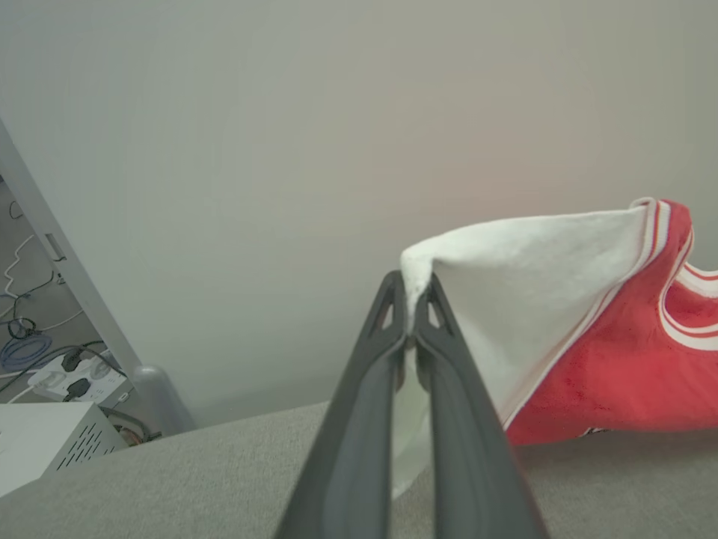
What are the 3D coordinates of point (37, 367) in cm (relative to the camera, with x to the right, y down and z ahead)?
(-76.1, 23.4, 91.3)

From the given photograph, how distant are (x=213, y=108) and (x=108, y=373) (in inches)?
28.68

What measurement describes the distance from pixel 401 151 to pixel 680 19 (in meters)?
0.351

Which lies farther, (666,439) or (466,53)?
(466,53)

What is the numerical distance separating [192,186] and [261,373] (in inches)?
11.56

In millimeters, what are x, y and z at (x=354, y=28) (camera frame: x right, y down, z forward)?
(-4, -226, 333)

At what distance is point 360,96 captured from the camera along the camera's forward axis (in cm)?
36.6

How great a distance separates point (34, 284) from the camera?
127.4 cm

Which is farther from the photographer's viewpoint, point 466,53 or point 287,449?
point 466,53

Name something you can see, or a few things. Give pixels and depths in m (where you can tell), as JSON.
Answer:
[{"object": "power strip", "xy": [83, 370], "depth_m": 0.843}, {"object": "white box", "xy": [7, 442], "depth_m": 0.544}, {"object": "shirt", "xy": [628, 358]}, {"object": "plain wall", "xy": [292, 150], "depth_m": 0.389}]

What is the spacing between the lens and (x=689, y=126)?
425 millimetres

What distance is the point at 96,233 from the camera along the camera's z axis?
41.6cm

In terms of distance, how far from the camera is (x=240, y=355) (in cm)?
53.7

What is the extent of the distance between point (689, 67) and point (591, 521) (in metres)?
0.506

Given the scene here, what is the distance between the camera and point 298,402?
0.599 metres

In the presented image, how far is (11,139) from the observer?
1.170 feet

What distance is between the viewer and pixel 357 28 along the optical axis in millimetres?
333

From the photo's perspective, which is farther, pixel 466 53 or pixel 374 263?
pixel 374 263
